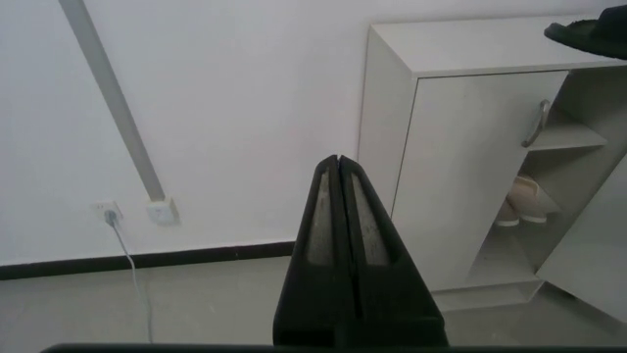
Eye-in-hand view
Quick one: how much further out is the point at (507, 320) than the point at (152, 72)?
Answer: 10.1 inches
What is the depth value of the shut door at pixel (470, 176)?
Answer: 21.2 inches
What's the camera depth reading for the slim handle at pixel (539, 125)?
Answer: 18.8 inches
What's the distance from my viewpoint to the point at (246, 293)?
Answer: 36.6 inches
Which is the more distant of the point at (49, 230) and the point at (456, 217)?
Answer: The point at (49, 230)
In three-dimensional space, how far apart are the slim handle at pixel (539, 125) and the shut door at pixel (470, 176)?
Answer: 4.9 inches
